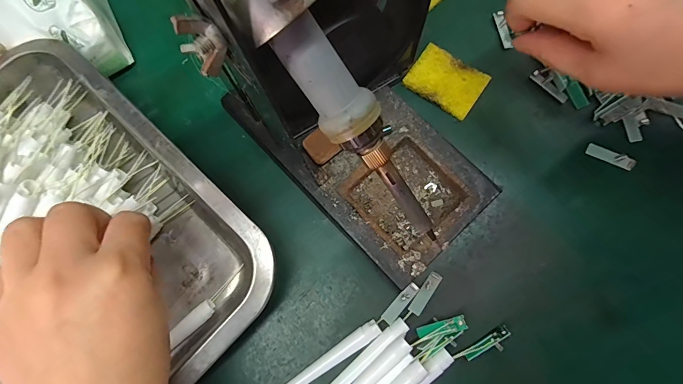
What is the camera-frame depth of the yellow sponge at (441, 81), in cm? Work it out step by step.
Edge pixels: (415, 61), (477, 100)
Physical span parallel to the image plane ≈ 5.7 cm
Span in the image = √((477 - 415)² + (100 - 61)²) = 73 px
Focal length ≈ 360 px
Depth = focal length · physical span / span in the image = 360 · 5.7 / 73 = 28.1 cm
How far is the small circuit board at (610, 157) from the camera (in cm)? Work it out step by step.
Edge pixels: (586, 147), (634, 166)
Physical span parallel to the image plane ≈ 3.8 cm
Span in the image = √((634 - 586)² + (166 - 147)²) = 52 px
Depth = focal length · physical span / span in the image = 360 · 3.8 / 52 = 26.3 cm
